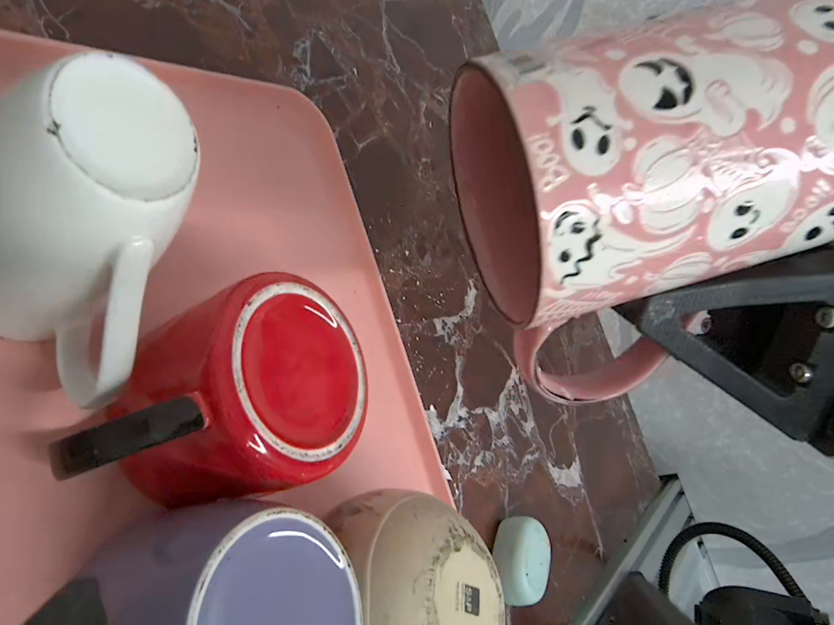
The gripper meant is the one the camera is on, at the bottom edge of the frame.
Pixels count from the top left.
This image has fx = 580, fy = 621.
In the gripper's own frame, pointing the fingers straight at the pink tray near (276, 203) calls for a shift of 2.1 in left and 1.4 in down.
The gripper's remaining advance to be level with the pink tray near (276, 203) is 11.8 in.
